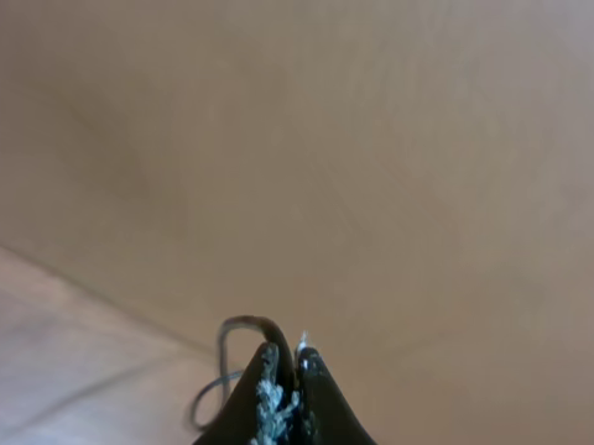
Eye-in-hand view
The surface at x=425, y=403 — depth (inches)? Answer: I'd estimate 25.6 inches.
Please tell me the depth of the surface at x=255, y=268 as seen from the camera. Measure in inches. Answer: 17.4 inches, roughly.
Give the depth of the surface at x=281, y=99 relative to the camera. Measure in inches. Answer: Depth: 11.6 inches.
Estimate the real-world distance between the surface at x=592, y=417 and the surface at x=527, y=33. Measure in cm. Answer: Somewhere around 64.6 centimeters.
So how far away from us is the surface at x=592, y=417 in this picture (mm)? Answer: Somewhere near 620 millimeters.
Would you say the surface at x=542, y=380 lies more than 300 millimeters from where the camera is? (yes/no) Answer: Yes
